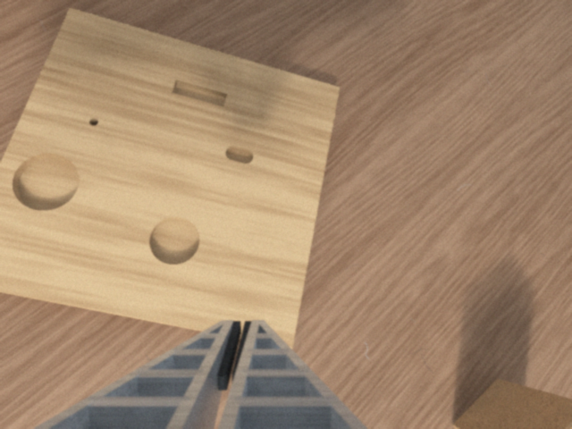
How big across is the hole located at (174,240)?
23mm
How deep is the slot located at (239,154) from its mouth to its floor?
4mm
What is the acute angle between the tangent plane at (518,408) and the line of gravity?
0 deg
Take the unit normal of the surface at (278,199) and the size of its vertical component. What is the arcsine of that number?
90 deg
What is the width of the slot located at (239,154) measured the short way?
8mm
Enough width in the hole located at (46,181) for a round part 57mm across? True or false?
False
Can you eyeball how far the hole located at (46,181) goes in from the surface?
5mm
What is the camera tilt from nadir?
17 deg
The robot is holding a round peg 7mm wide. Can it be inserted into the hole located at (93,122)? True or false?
False
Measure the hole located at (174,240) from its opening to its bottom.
5mm
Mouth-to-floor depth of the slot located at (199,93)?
4mm
